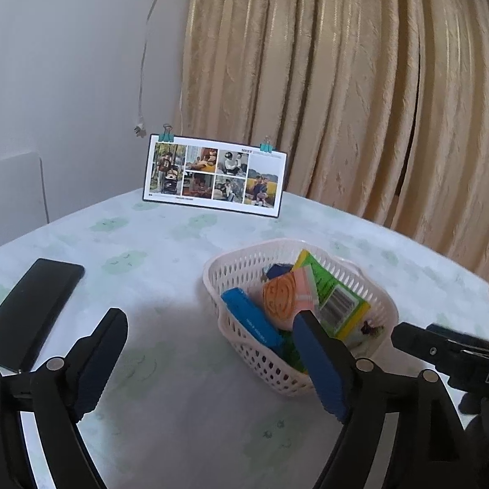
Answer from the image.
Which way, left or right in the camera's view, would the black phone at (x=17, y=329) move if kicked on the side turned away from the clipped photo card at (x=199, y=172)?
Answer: right
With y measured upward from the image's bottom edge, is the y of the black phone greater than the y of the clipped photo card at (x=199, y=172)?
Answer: no
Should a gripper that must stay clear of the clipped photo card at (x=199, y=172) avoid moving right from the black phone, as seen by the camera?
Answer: yes
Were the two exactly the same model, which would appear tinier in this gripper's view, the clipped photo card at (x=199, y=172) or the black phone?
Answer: the clipped photo card
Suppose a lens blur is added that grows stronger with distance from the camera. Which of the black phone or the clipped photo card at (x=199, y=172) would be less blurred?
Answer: the black phone
